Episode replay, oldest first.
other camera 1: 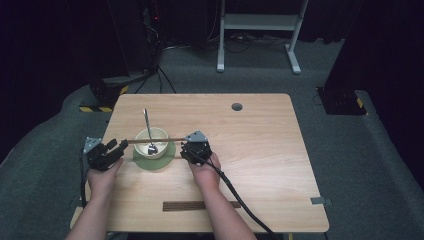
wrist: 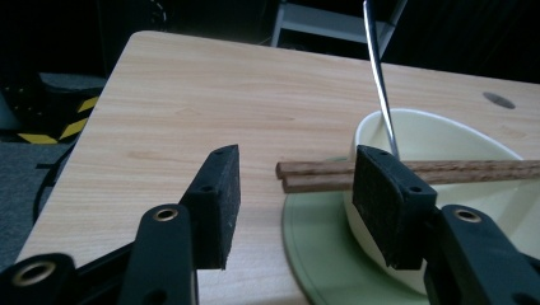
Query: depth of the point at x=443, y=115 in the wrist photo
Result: 35.7 cm
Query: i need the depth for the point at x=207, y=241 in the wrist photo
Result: 7.5 cm
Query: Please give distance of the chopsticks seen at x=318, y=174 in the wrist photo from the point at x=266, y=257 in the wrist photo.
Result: 8.0 cm
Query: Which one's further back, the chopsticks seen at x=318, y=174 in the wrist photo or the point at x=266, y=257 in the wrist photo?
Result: The point at x=266, y=257 in the wrist photo
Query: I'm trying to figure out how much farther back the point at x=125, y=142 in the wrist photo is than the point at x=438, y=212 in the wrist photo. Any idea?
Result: 14.1 cm
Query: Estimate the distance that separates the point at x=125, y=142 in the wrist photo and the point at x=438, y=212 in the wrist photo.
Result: 20.9 cm
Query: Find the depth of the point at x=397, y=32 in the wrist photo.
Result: 202.7 cm
